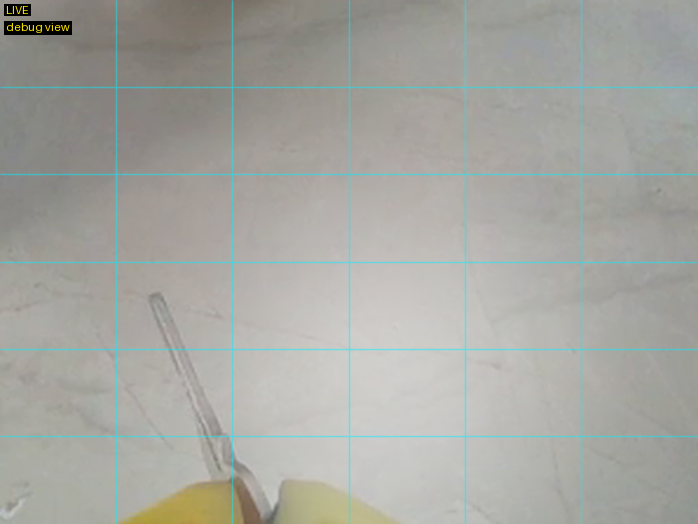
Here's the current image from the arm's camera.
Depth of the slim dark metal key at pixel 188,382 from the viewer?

The slim dark metal key at pixel 188,382 sits about 30.9 cm away.

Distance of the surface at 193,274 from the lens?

The camera is 33.7 cm from the surface at 193,274.

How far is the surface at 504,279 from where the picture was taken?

I'd estimate 31.7 cm.

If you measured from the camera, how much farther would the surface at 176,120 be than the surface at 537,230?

It's 6.2 cm deeper.

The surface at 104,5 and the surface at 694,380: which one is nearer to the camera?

Pretty sure it's the surface at 694,380.

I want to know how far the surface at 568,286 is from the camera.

The camera is 31.1 cm from the surface at 568,286.

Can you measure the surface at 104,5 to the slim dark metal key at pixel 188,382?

Somewhere around 23.3 cm.

